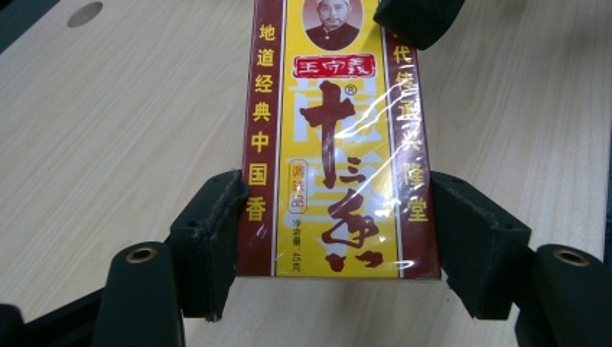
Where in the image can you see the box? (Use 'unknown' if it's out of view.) (335, 145)
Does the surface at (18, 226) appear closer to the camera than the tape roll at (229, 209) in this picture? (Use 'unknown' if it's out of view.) unknown
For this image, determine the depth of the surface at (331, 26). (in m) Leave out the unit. 0.100
